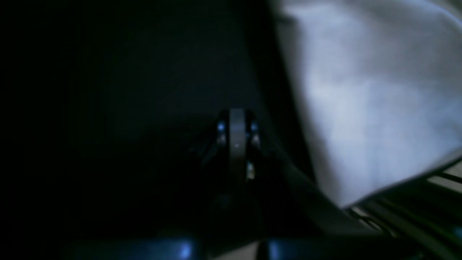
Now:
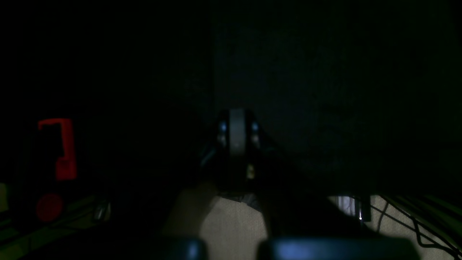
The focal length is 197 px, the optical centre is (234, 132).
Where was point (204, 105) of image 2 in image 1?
[38, 223]
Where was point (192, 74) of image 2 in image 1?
[13, 195]
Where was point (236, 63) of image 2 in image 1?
[56, 169]
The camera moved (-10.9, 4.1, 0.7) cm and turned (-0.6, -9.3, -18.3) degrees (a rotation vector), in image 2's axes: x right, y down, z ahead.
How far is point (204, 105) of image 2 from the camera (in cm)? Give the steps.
Match in image 1: (38, 223)
Lens distortion: too large to triangulate
Depth ≈ 15.6 cm
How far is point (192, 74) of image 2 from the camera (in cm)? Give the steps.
Match in image 1: (13, 195)
Lens distortion: too large to triangulate
Depth ≈ 15.7 cm
